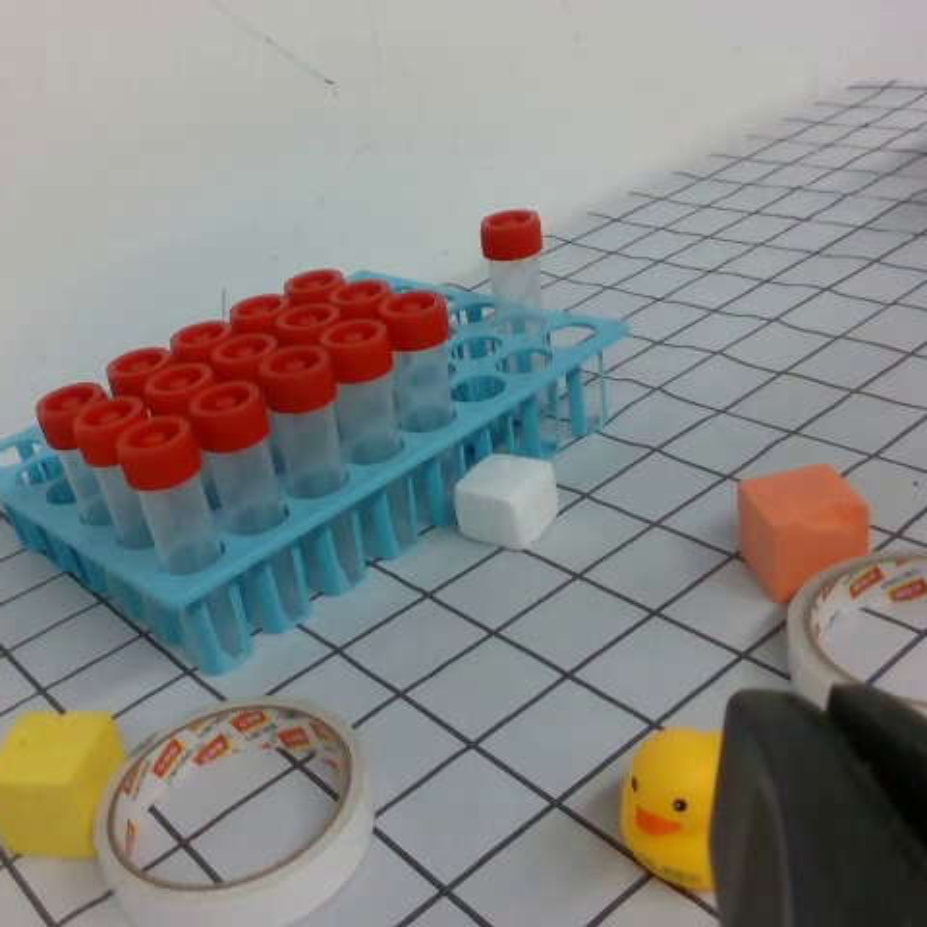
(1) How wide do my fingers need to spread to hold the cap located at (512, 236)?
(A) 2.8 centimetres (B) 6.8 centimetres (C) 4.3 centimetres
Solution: (A)
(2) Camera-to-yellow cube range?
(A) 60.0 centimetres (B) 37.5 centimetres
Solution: (B)
